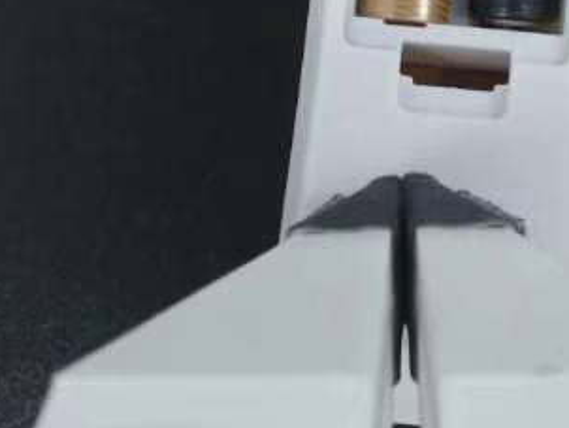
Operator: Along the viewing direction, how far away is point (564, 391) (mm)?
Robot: 65
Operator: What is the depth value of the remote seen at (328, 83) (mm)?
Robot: 169
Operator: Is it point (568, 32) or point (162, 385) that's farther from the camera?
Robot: point (568, 32)
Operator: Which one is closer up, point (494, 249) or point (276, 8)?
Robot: point (494, 249)
